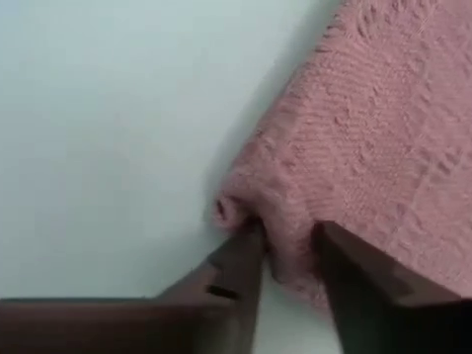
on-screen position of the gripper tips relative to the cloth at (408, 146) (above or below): below
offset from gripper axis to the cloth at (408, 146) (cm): right 4.8 / up 2.4
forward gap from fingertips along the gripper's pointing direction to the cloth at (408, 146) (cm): 2.4
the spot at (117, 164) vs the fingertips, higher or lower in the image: higher
